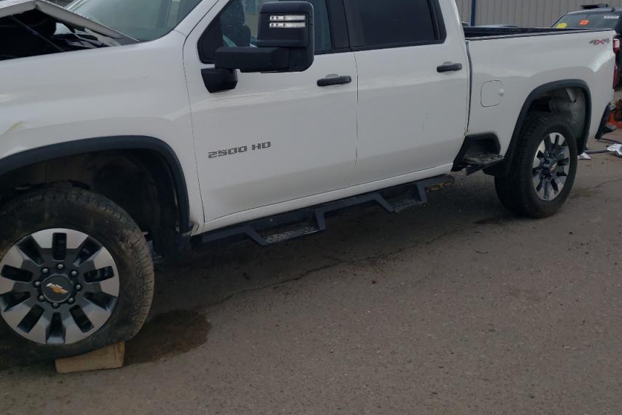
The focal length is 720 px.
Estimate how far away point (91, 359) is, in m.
3.539
